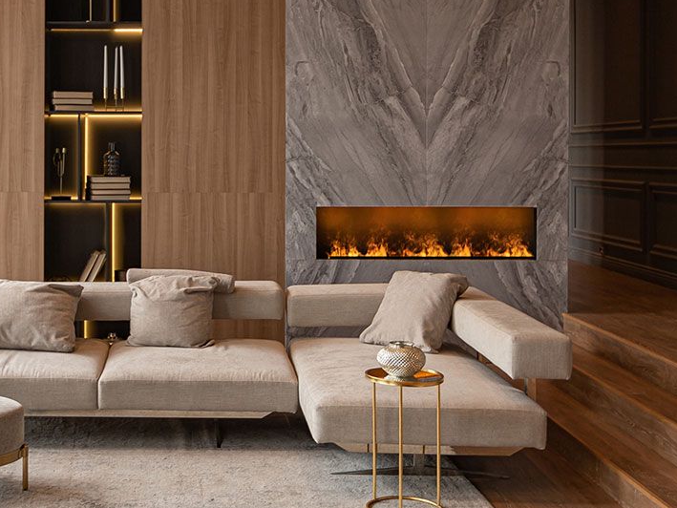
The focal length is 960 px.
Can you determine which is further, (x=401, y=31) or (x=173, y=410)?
(x=401, y=31)

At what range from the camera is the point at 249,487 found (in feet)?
14.4

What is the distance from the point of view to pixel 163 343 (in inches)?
207

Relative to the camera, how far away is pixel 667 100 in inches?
317

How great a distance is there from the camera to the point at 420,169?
255 inches

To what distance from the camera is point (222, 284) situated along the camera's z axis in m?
5.46

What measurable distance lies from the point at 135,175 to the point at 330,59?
5.26 ft

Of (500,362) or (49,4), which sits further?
(49,4)

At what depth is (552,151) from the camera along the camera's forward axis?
6.59m

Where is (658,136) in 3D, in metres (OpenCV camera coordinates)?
(2.56, -0.98, 8.24)

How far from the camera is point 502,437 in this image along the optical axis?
4.47m

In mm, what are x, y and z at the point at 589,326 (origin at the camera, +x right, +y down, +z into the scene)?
(1546, 436, 6412)

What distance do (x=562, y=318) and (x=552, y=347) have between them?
225cm

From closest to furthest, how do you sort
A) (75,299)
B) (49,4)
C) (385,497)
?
1. (385,497)
2. (75,299)
3. (49,4)

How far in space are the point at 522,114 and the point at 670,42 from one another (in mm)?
2163

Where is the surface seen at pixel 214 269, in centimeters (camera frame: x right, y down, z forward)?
(-82, 11, 635)

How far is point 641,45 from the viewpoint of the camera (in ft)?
27.6

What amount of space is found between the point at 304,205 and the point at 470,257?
3.91 feet

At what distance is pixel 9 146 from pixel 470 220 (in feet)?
10.5

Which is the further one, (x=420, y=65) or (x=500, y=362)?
(x=420, y=65)

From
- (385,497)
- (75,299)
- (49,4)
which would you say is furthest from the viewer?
(49,4)

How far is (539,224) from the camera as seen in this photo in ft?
21.8

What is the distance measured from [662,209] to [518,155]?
2267 mm
